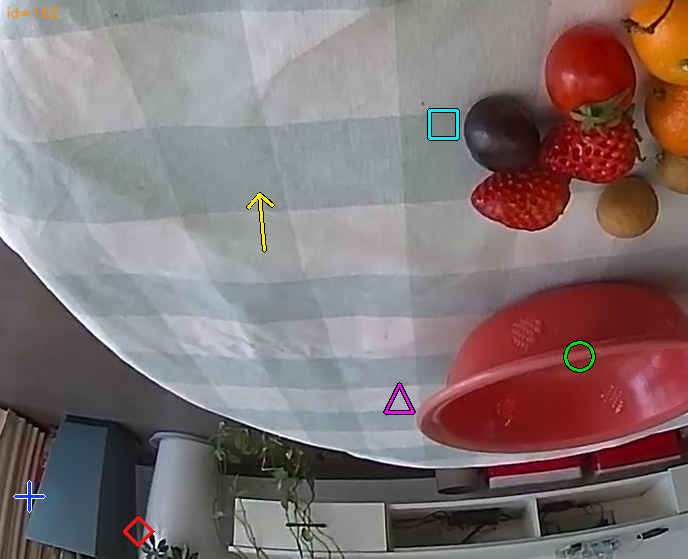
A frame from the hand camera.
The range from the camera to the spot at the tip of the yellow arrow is 0.27 m.
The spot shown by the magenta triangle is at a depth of 0.47 m.
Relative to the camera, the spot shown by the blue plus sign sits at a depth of 2.22 m.
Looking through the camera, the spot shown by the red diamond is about 2.13 m away.
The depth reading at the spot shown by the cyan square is 0.23 m.
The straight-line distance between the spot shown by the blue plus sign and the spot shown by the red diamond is 0.53 m.
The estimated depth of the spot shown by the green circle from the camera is 0.27 m.
